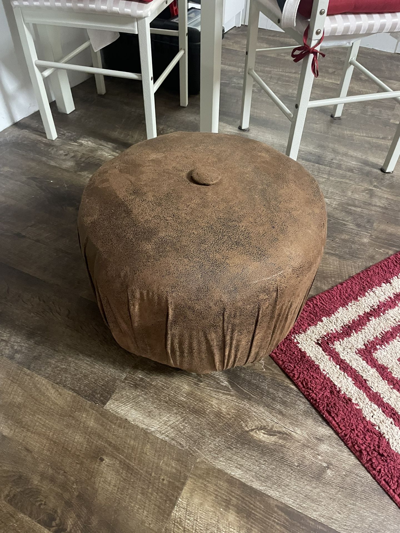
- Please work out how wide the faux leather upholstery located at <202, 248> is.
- 0.50 meters
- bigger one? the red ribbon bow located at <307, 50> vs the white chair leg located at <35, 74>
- the white chair leg
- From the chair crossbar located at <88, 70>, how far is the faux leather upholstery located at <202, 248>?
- 0.89 meters
